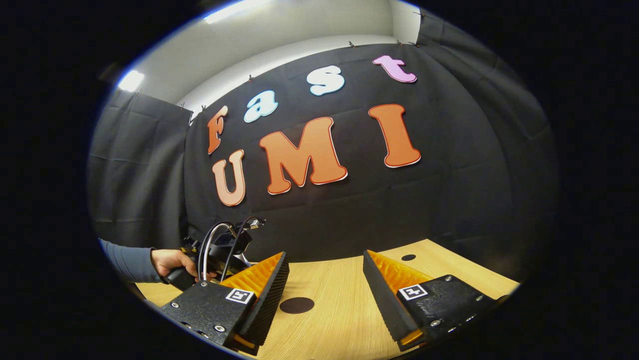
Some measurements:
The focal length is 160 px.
Report the depth value at point (412, 249).
18.8 inches
Which one is closer to the lens, point (232, 155) or point (322, 212), in this image?
Point (322, 212)
What's the distance from my viewpoint to point (386, 178)?
21.9 inches
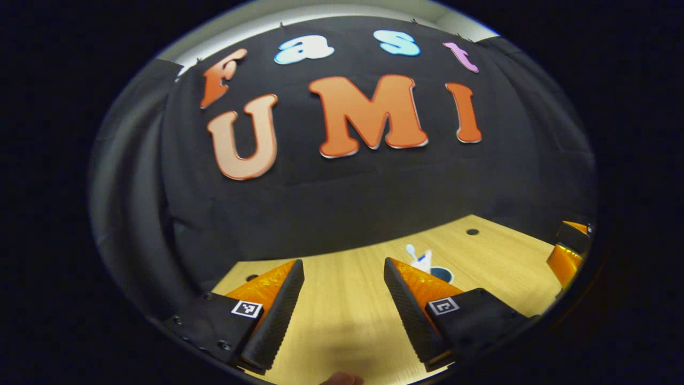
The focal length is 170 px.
Report the depth value at point (368, 237).
22.9 inches
What's the distance from my viewpoint to point (311, 305)?
13.1 inches
